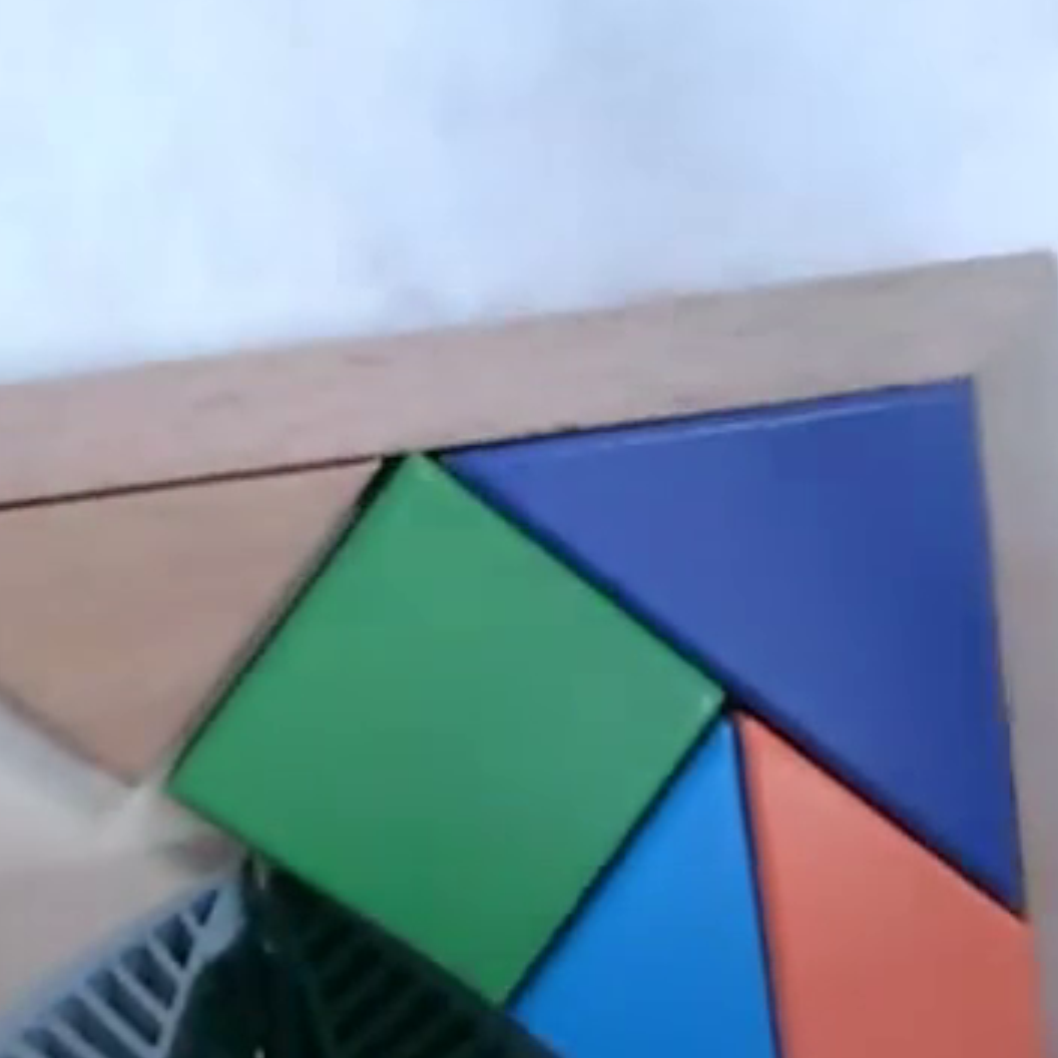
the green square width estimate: 35 millimeters
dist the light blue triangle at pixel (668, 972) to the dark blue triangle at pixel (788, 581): 36 millimeters
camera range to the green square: 117 millimeters
